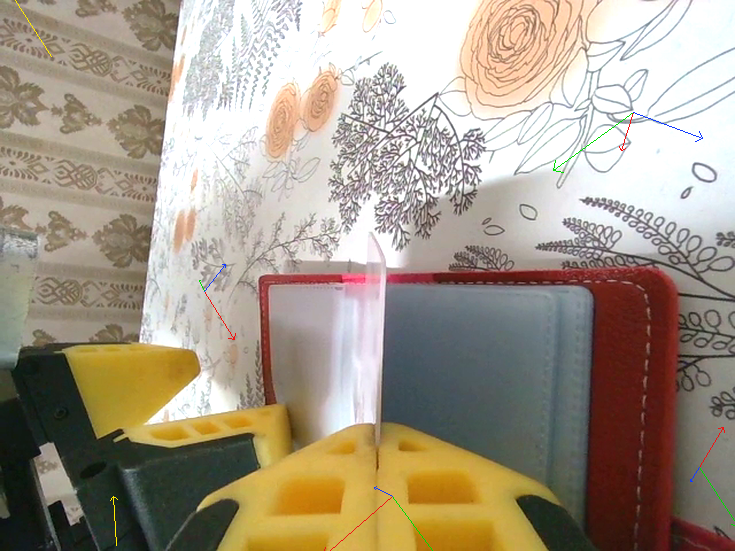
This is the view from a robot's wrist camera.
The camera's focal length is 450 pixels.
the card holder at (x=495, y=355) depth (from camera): 87 mm
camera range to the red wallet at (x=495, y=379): 87 mm
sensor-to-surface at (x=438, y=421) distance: 100 mm
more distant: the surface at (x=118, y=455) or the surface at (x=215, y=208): the surface at (x=215, y=208)
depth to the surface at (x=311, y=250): 188 mm
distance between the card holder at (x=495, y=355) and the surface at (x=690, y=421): 33 mm
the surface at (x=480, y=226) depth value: 115 mm
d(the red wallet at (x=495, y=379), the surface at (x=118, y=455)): 104 mm
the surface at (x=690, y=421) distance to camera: 73 mm
